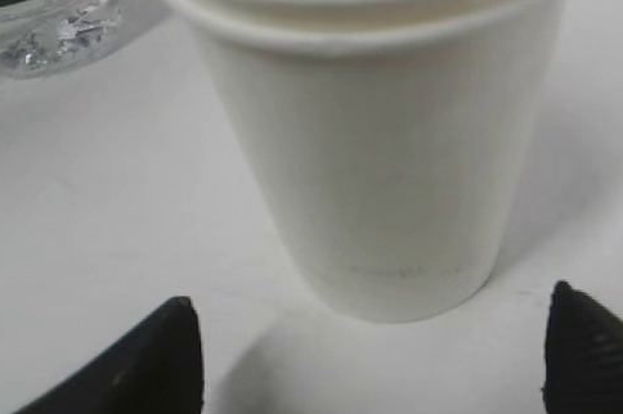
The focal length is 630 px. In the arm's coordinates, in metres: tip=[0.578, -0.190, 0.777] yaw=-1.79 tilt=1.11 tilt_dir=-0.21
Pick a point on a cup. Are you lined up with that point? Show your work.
Cup: pixel (377, 31)
Going straight down, the gripper lands at: (373, 375)
Error right in the image ≈ 0.002 m
Error up in the image ≈ 0.015 m
Image right, in the arm's axes = (cos(yaw), sin(yaw)) = (cos(-1.79), sin(-1.79)) = (-0.217, -0.976)
Image up, in the arm's axes = (-sin(yaw), cos(yaw)) = (0.976, -0.217)
Move = error right * image right + error up * image up = 0.002 * (-0.217, -0.976) + 0.015 * (0.976, -0.217) = (0.014, -0.005) m
Target = tip + move = (0.578, -0.190) + (0.014, -0.005) = (0.592, -0.195) m
Distance to move = sqrt(0.014^2 + (-0.005)^2) = 0.015 m
Lined up (within 0.02 m)? 0.015 < 0.02, so yes
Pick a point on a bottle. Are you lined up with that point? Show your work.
Bottle: pixel (43, 12)
Going straight down, the gripper lands at: (373, 375)
Error right in the image ≈ -0.110 m
Error up in the image ≈ 0.132 m
Image right, in the arm's axes = (cos(yaw), sin(yaw)) = (cos(-1.79), sin(-1.79)) = (-0.217, -0.976)
Image up, in the arm's axes = (-sin(yaw), cos(yaw)) = (0.976, -0.217)
Move = error right * image right + error up * image up = -0.110 * (-0.217, -0.976) + 0.132 * (0.976, -0.217) = (0.153, 0.079) m
Target = tip + move = (0.578, -0.190) + (0.153, 0.079) = (0.731, -0.111) m
Distance to move = sqrt(0.153^2 + 0.079^2) = 0.172 m
Lined up (within 0.02 m)? 0.172 >= 0.02, so no
